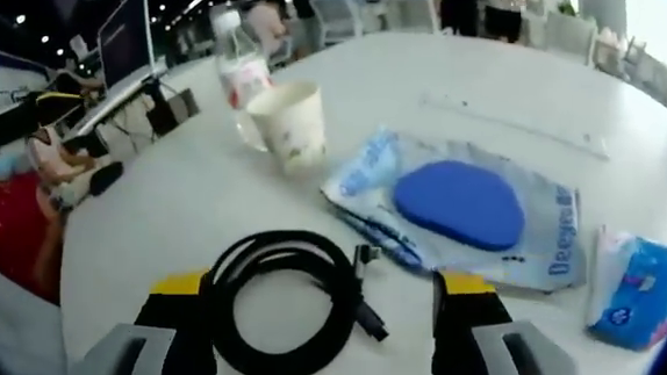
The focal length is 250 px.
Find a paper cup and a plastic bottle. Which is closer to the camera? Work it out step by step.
Paper cup: at (286, 114), depth: about 19.4 cm
Plastic bottle: at (239, 59), depth: about 23.8 cm
Comparison: 19.4 < 23.8
Closer to the camera: paper cup
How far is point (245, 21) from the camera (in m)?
2.11
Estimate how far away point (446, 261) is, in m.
0.14
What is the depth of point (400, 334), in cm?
11.1
